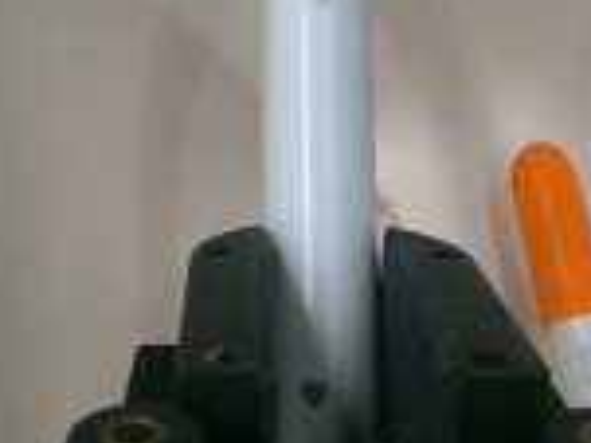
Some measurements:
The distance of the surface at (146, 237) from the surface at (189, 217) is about 22 millimeters.
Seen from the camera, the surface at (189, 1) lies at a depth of 173 millimeters.
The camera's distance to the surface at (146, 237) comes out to 162 millimeters.
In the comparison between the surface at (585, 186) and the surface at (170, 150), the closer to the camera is the surface at (170, 150).
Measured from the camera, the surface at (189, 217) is 182 millimeters away.
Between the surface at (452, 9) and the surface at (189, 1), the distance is 61 millimeters.
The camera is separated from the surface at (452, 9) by 195 millimeters.
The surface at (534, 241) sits 208 millimeters from the camera.
